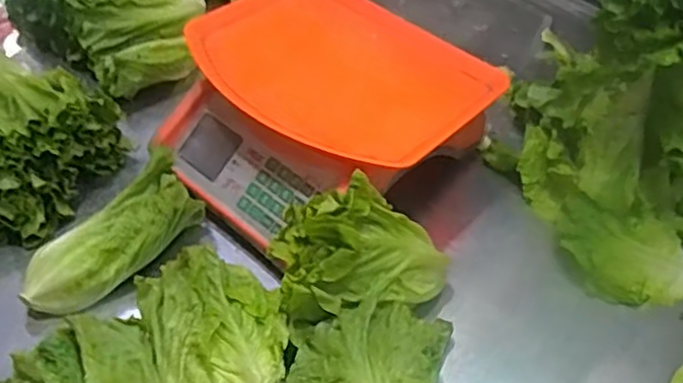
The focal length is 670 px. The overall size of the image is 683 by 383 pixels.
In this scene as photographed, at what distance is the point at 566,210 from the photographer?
2.325ft

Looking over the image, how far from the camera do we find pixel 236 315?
540mm

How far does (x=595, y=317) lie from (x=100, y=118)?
538 millimetres

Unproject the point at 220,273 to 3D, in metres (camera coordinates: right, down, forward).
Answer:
(-0.098, 0.067, 0.552)

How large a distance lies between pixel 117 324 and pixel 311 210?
173 mm

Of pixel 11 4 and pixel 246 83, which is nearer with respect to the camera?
pixel 246 83

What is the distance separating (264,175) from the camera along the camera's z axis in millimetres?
673

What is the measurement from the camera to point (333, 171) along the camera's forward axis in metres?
0.650

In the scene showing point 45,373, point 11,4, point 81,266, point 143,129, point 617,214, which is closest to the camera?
point 45,373

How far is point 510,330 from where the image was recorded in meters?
0.630

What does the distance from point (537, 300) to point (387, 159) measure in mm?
209

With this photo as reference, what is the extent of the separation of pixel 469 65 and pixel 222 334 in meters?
0.400

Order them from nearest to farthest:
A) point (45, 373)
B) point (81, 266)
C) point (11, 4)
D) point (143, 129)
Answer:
point (45, 373) < point (81, 266) < point (143, 129) < point (11, 4)

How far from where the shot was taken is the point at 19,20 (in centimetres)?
91.4

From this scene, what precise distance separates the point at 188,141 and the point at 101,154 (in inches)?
3.73

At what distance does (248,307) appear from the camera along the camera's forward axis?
0.555 meters

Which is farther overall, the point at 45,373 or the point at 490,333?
the point at 490,333

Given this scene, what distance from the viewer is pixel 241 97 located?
674 millimetres

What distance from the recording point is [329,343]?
1.790 feet

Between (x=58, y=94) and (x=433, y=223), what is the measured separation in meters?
0.412

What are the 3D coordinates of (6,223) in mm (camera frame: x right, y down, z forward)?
(-317, 31, 658)

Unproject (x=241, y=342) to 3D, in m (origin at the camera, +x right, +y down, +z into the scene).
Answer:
(-0.077, 0.118, 0.523)

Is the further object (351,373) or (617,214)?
(617,214)
